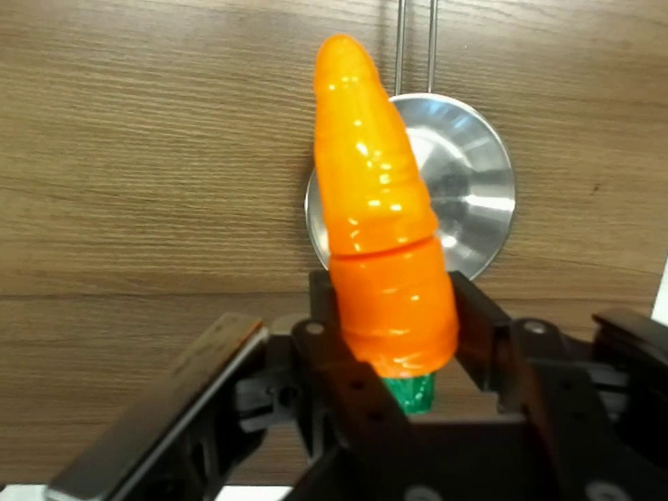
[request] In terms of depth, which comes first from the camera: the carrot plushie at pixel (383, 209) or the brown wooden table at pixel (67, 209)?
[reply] The carrot plushie
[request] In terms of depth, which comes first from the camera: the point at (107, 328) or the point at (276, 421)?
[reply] The point at (276, 421)
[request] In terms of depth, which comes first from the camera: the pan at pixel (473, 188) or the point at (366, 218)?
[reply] The point at (366, 218)
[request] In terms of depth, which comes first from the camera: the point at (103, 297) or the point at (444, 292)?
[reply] The point at (444, 292)
